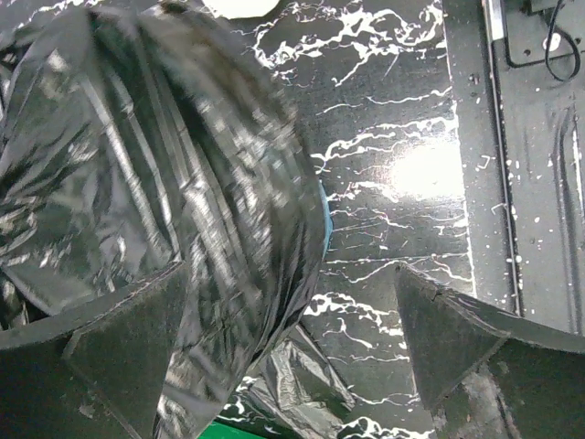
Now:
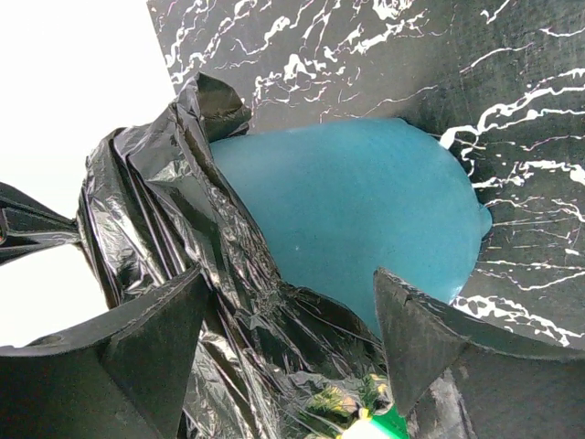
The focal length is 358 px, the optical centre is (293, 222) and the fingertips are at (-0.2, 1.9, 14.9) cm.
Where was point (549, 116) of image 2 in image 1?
[371, 152]
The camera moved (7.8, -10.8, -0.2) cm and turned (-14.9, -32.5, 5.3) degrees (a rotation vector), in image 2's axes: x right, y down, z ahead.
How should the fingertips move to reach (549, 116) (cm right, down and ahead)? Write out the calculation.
In image 1: (371, 152)
Lens distortion: small
With the camera's turn undone = (371, 152) rotated by (14.9, 32.5, -5.3) degrees = (662, -31)
Disparity in y = -31 - 116 = -147 px
Pixels from centre = -31 - 222 = -253 px
Depth = (focal length × move down - pixels from centre × move ahead) / disparity = (358 × (-10.8) - (-253) × (-0.2)) / (-147) = (-3866.4 - 50.6) / (-147) = -3917 / (-147) = 26.6 cm
Right of the camera ≈ 19.3 cm
Down from the camera ≈ -8.0 cm
From the fingertips = (right, down, depth) - fingertips = (19.3, -8.0, 26.6) - (-0.2, 1.9, 14.9) = (19.5, -9.9, 11.7) cm
Between the fingers? no
